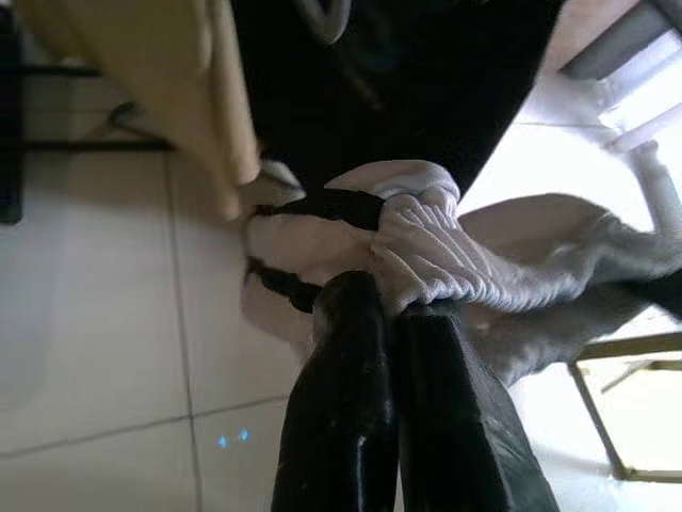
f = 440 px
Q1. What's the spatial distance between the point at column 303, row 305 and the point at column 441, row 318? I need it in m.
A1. Straight line: 0.058 metres.

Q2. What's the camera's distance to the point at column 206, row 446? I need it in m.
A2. The point at column 206, row 446 sits about 0.748 metres away.

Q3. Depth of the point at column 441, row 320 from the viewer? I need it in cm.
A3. The point at column 441, row 320 sits about 7.0 centimetres away.

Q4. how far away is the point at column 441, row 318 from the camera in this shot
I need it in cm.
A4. 7.1 centimetres, roughly.

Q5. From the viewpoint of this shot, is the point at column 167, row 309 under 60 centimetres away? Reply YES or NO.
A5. NO

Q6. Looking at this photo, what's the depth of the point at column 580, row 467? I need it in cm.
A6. 102.6 centimetres.

